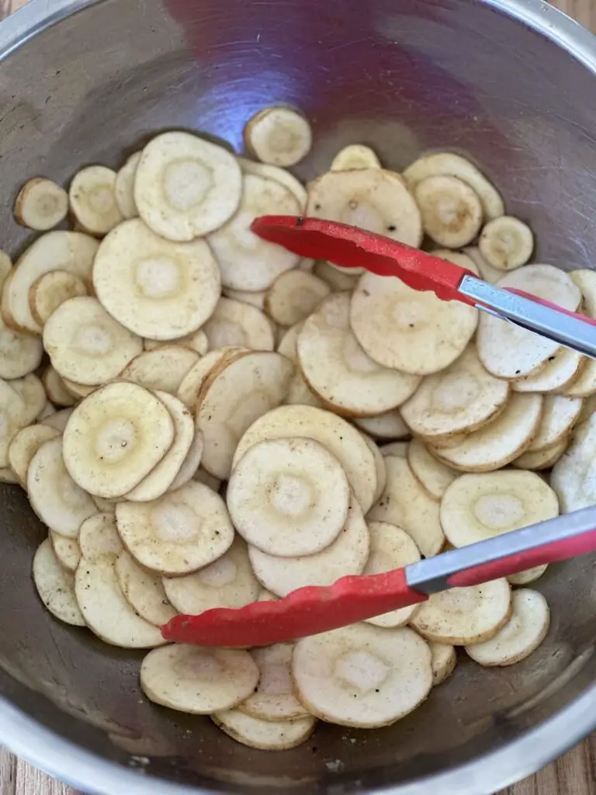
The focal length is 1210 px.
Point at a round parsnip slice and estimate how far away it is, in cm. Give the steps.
Pixel: (326, 437)
Opposite edges: (259, 418), (375, 469)
Apparent span = sqrt((375 - 259)^2 + (469 - 418)^2) = 127 px
True span ≈ 4.5 cm
Distance = focal length * true span / apparent span = 1210 * 4.5 / 127 = 42.9 cm
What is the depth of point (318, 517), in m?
0.414
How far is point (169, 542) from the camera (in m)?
0.412
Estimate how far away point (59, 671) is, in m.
0.394
